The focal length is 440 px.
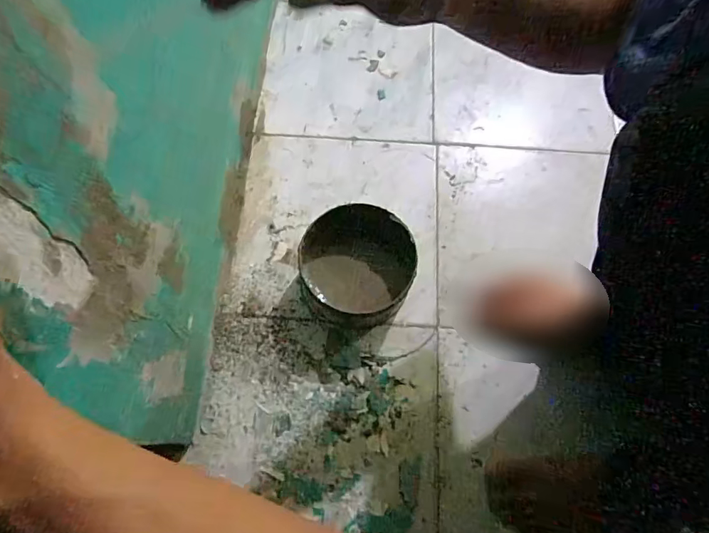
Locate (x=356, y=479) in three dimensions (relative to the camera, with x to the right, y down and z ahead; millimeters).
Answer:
(3, 258, 537)

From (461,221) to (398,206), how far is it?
0.314ft

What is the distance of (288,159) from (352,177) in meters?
0.104

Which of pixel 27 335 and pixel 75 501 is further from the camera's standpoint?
pixel 27 335

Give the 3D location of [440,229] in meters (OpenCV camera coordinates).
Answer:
(0.127, -0.054, 0.656)

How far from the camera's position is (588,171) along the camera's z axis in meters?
0.679

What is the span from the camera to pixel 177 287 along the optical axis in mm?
480

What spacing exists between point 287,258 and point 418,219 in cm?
20.2

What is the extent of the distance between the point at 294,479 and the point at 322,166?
0.440 meters

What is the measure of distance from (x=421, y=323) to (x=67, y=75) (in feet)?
1.540

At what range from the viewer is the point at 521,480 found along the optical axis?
525mm

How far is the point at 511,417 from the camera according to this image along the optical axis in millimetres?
561

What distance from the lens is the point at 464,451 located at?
54.8 cm

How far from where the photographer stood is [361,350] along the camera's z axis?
590 millimetres

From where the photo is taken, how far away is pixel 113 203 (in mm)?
350

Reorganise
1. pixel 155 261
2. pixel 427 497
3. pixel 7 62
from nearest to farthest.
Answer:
pixel 7 62 < pixel 155 261 < pixel 427 497

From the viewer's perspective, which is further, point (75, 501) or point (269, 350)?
point (269, 350)

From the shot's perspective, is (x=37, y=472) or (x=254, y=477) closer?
(x=37, y=472)

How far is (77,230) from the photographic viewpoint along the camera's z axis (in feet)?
1.014

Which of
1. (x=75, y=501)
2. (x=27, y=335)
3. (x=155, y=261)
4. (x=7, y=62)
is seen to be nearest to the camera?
(x=75, y=501)

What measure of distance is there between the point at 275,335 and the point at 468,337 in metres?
0.262

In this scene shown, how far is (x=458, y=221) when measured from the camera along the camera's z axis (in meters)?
0.661

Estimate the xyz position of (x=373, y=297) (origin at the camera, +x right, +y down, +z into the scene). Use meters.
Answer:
(0.025, 0.040, 0.578)
